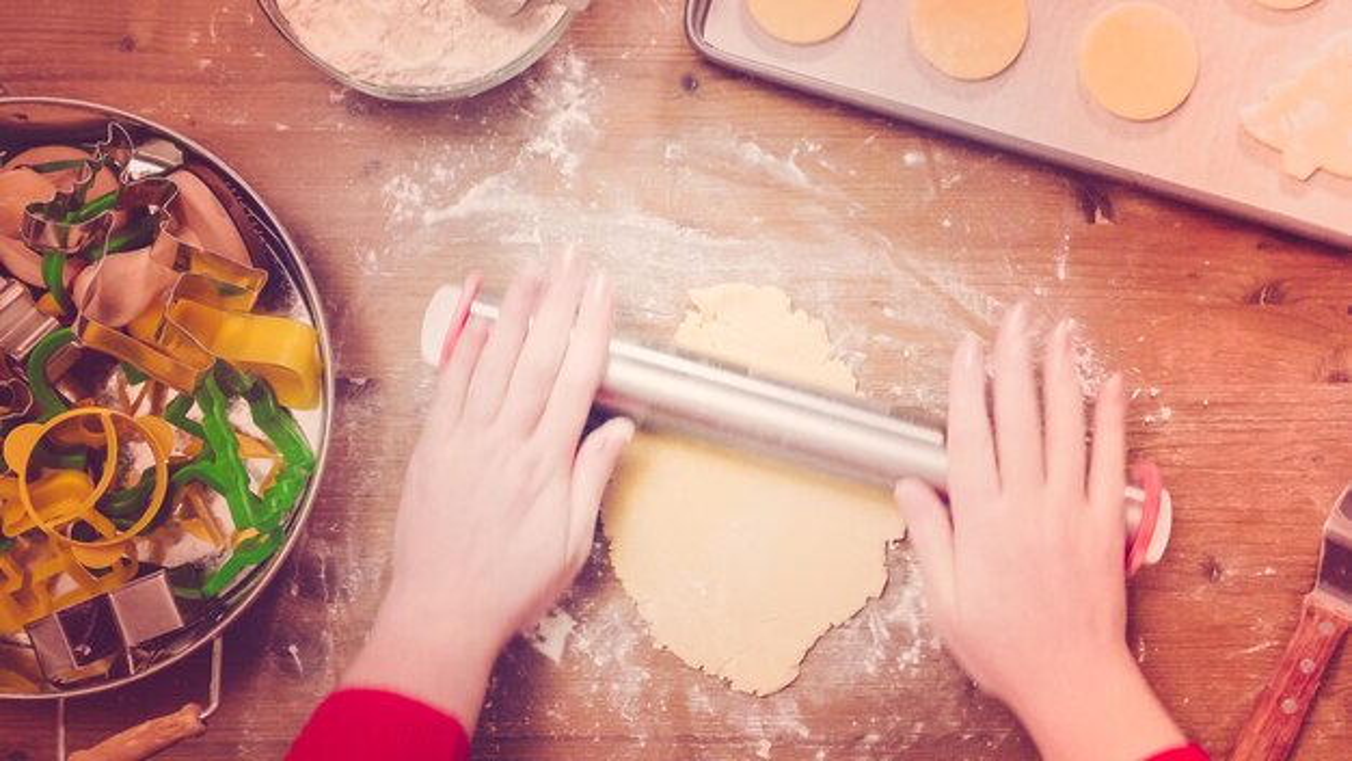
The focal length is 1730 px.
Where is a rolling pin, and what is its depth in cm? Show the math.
Position in the image: (791, 422)
Edges: (428, 325), (1167, 526)
Size in the image = √((1167 − 428)² + (526 − 325)²) = 766 px
Real size ≈ 40.5 cm
Depth = focal length × real size / size in the image = 1730 × 40.5 / 766 = 91.5 cm
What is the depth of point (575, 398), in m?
0.916
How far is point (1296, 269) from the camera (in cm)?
95.9
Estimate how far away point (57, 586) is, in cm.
93.3
